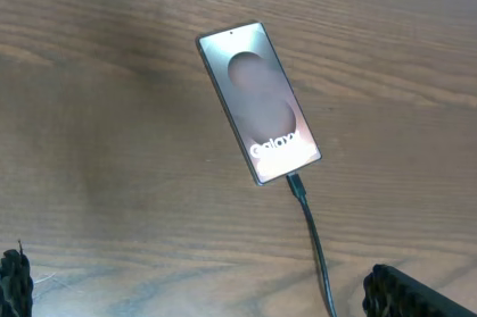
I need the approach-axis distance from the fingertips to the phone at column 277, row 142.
About 10.7 in along the axis.

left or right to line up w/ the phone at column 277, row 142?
The phone at column 277, row 142? right.

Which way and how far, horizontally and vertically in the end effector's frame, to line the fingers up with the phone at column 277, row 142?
Move the gripper 2.8 in to the right and 3.2 in down.

